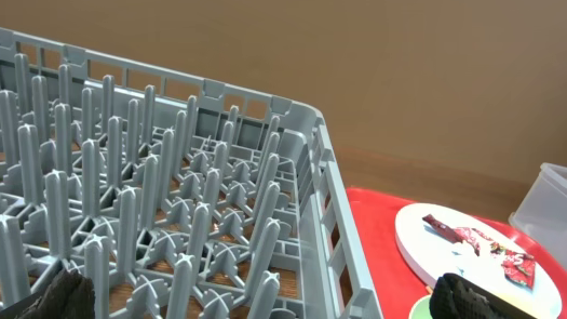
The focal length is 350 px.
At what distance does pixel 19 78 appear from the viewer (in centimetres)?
42.8

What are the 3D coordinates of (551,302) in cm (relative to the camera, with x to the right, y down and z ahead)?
(28.8, 15.4, 38.5)

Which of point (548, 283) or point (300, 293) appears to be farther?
point (548, 283)

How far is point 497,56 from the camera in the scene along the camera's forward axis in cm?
60.8

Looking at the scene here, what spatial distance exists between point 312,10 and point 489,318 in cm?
54.7

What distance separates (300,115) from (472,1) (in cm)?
33.5

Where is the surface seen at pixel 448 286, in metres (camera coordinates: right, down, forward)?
(0.042, 0.032, 0.090)

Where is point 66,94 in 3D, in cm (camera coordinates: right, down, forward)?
(-28.4, -8.5, 44.3)

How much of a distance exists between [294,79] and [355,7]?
14.6 centimetres

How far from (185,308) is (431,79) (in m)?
0.561

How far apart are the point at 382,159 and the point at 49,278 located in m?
0.551

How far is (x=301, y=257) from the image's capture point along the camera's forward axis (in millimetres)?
338

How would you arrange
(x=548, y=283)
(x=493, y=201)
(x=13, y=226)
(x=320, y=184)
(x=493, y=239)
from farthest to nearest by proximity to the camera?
(x=493, y=201) > (x=493, y=239) > (x=548, y=283) > (x=320, y=184) > (x=13, y=226)

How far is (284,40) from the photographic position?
22.41 inches

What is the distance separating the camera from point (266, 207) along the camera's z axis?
0.308 metres

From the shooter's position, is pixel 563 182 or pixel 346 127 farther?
pixel 346 127

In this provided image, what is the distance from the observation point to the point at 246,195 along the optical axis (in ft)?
1.364

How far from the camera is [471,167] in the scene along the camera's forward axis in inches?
27.80

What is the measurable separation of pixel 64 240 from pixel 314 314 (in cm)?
20.1

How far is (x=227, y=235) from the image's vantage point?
355mm

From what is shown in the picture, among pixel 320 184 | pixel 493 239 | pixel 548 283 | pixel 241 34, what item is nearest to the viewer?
pixel 320 184

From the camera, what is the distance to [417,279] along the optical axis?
1.254 feet

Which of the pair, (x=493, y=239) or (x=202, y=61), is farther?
(x=202, y=61)
